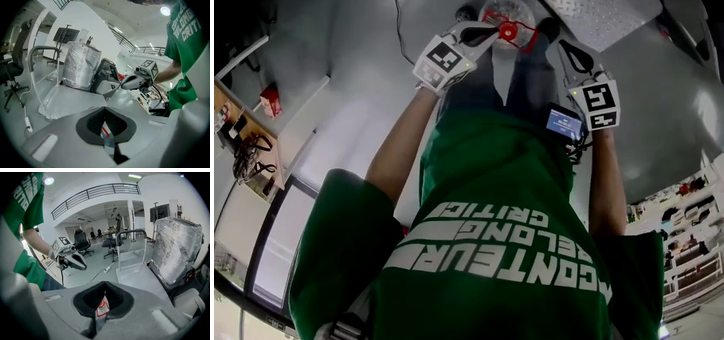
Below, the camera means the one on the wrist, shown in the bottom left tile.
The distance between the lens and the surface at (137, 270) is 81 centimetres.
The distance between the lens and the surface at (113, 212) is 363 centimetres.
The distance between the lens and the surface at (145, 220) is 209 centimetres.
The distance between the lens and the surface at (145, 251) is 70 centimetres.
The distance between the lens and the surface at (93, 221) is 479 centimetres.
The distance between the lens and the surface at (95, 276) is 116 centimetres.
